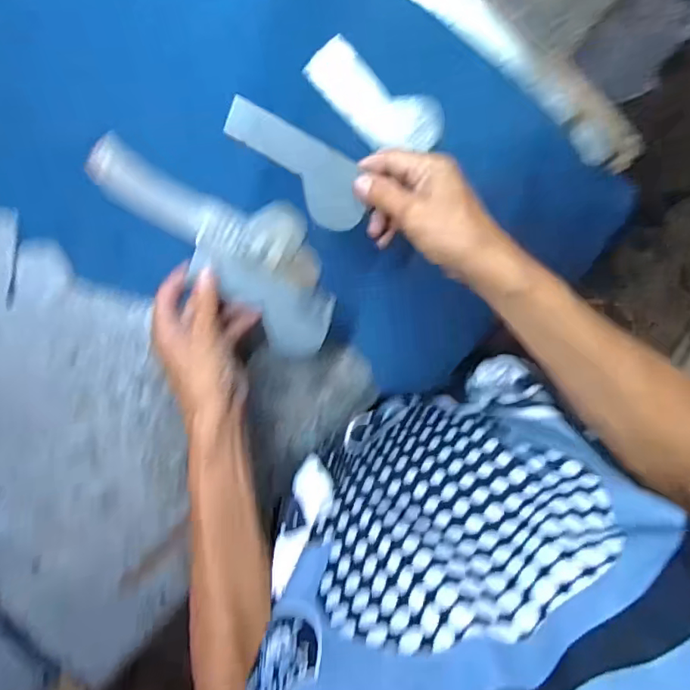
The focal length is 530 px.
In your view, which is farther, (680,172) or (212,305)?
(680,172)

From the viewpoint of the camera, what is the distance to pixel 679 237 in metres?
1.485

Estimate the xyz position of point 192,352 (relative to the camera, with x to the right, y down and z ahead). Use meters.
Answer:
(-0.123, 0.006, 0.427)

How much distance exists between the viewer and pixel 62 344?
525 millimetres

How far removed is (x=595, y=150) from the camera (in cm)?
49.5

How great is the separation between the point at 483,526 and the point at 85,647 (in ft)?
1.585

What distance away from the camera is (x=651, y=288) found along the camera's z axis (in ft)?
4.942

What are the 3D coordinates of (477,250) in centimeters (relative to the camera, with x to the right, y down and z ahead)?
(9.9, -7.0, 39.4)

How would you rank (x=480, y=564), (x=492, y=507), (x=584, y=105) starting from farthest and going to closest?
(x=584, y=105) → (x=492, y=507) → (x=480, y=564)

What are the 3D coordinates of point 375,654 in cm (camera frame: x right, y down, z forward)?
(1.6, 15.8, 26.9)

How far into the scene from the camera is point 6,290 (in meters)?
0.514

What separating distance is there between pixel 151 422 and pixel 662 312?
1480 millimetres

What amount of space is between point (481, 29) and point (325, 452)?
0.419 metres

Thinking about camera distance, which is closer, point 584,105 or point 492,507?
point 492,507

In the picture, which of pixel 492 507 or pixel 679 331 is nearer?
pixel 492 507

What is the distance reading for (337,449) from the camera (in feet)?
1.543

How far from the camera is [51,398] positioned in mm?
530

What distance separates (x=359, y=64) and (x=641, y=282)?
1.314 metres

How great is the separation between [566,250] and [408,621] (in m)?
0.388

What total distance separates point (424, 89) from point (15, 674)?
0.722 m

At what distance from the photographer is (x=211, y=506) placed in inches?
16.19

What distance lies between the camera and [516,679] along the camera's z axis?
214mm

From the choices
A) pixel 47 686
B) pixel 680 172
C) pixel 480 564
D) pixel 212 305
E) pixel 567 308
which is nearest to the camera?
pixel 480 564
